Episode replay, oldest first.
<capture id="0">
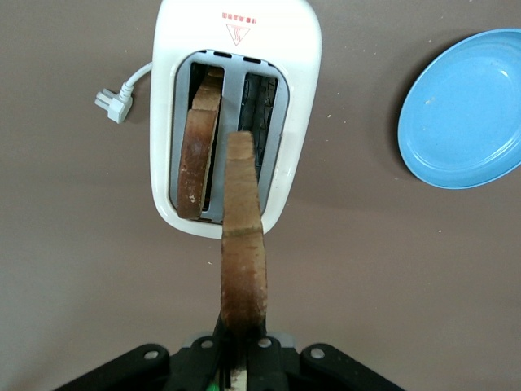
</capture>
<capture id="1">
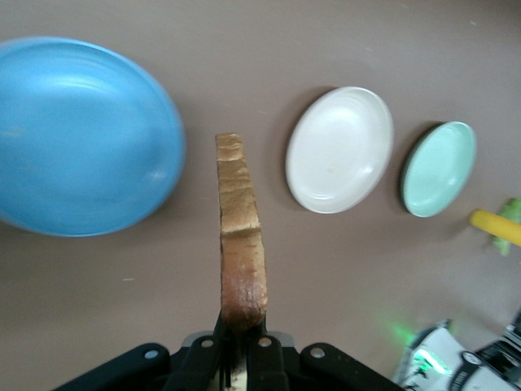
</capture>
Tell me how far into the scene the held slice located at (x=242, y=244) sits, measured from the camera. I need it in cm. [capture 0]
Around 12.3 cm.
